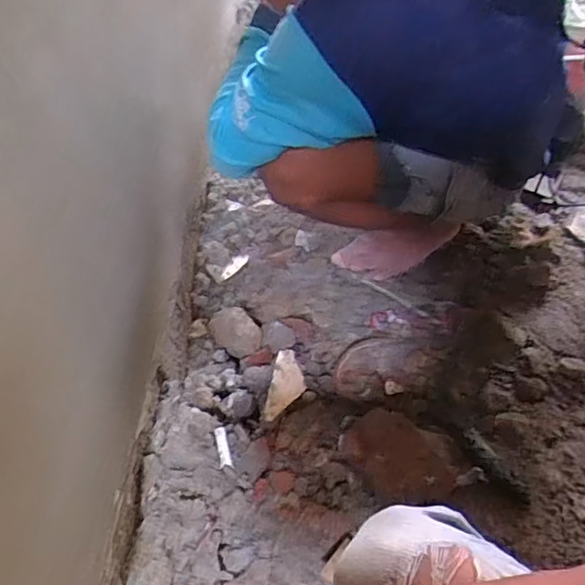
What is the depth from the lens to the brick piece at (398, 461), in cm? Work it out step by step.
Opposite edges: (341, 455), (452, 455)
True span across the view ~ 17.0 cm
Span in the image = 452 - 341 = 111 px
Focal length ~ 550 px
Distance from the camera = focal length * true span / span in the image = 550 * 17.0 / 111 = 84.2 cm
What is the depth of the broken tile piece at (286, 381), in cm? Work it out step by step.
Opposite edges: (289, 349), (270, 422)
True span across the view ~ 12.9 cm
Span in the image = sqrt((289 - 270)**2 + (422 - 349)**2) = 75 px
Distance from the camera = focal length * true span / span in the image = 550 * 12.9 / 75 = 94.6 cm
